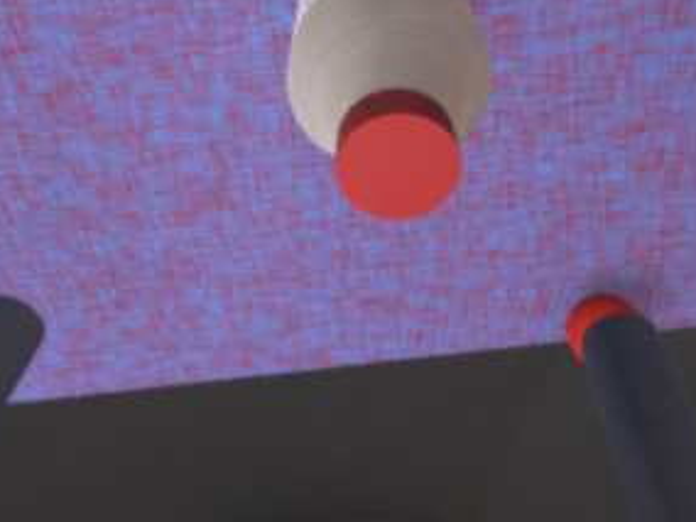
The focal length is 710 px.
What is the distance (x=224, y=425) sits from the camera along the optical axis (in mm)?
1630

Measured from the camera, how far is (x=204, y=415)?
1609 millimetres

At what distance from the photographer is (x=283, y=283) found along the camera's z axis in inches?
15.49

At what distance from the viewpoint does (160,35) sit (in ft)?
0.985

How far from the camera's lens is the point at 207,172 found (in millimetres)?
347

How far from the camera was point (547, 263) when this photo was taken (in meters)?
0.385

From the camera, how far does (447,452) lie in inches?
66.69

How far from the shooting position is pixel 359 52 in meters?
0.176

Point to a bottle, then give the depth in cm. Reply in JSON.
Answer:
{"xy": [388, 60], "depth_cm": 17.3}
